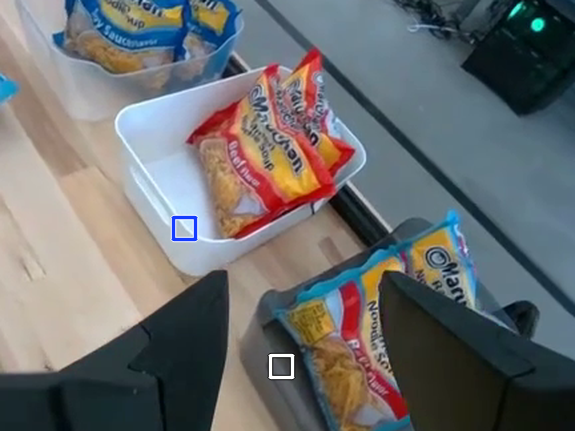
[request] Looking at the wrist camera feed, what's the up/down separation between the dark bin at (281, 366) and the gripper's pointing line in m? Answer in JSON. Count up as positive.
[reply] {"up_m": -0.155}
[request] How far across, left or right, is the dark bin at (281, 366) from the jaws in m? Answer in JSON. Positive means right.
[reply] {"right_m": -0.002}
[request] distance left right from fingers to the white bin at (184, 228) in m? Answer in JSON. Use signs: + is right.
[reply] {"right_m": -0.073}
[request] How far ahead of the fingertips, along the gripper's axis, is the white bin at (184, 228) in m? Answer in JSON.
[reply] {"answer_m": 0.195}
